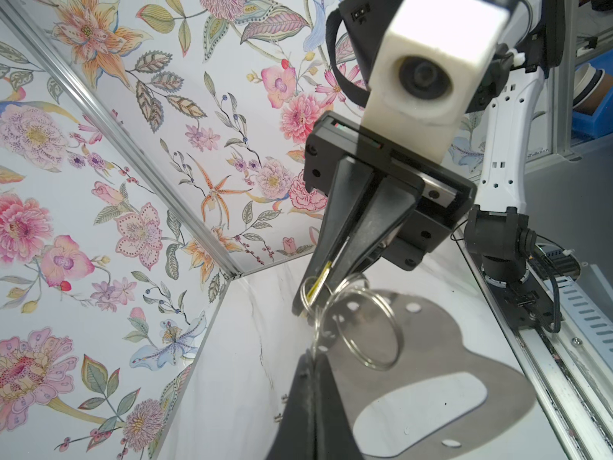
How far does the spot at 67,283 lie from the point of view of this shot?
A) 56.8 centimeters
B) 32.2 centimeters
A
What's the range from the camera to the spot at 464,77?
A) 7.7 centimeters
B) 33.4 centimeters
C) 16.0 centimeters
A
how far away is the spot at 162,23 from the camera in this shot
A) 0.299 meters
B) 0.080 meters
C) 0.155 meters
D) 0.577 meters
D
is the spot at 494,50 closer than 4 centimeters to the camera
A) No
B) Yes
A
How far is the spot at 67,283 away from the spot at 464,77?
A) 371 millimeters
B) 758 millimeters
B
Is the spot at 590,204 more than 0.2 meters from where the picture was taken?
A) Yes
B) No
A
